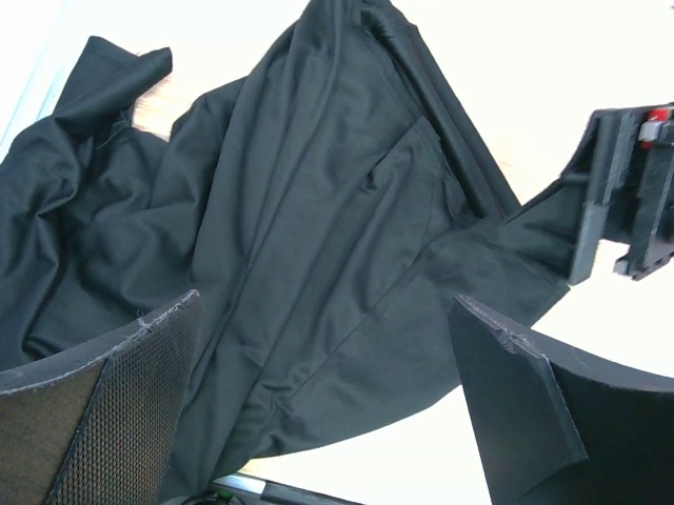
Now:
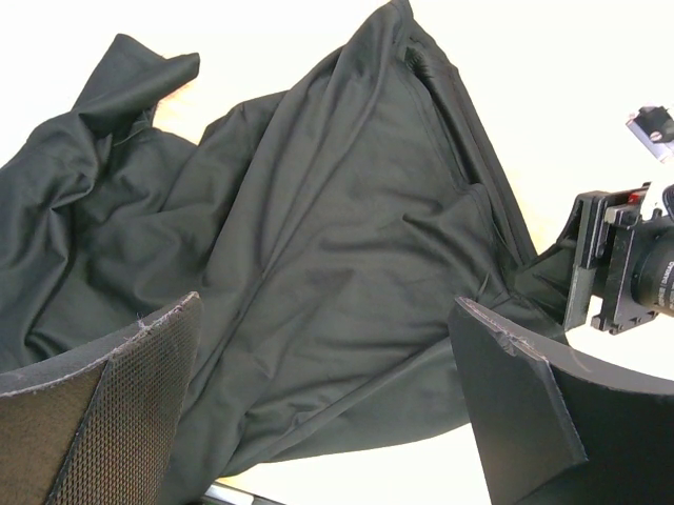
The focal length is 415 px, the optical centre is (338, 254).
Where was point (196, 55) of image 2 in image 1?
[167, 49]
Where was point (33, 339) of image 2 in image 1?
[30, 344]
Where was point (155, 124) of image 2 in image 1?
[133, 123]
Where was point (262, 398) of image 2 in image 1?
[262, 387]
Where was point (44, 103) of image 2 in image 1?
[23, 112]
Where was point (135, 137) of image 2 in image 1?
[115, 138]
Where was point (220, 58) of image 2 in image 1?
[193, 51]
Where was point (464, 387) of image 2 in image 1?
on the gripper
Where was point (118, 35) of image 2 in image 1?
[91, 37]
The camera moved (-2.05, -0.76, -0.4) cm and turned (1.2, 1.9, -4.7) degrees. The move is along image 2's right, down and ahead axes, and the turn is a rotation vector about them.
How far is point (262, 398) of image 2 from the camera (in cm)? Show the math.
Match in image 1: (262, 387)
Lens distortion: small
Without the rotation = (262, 387) rotated by (-1.2, -1.9, 4.7) degrees = (236, 390)
Parallax in x = 236 − 262 = -26 px
Pixels from centre = 236 − 338 = -102 px
Depth = (focal length × move right − pixels from centre × move ahead) / parallax = (415 × (-2.05) − (-102) × (-0.4)) / (-26) = (-850.75 − 40.8) / (-26) = -891.55 / (-26) = 34.3 cm
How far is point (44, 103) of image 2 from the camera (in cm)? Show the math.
Match in image 1: (23, 112)
Lens distortion: small
Without the rotation = (23, 112) rotated by (-1.2, -1.9, 4.7) degrees = (16, 92)
Parallax in x = 16 − 44 = -28 px
Pixels from centre = 16 − 338 = -322 px
Depth = (focal length × move right − pixels from centre × move ahead) / parallax = (415 × (-2.05) − (-322) × (-0.4)) / (-28) = (-850.75 − 128.8) / (-28) = -979.55 / (-28) = 35.0 cm
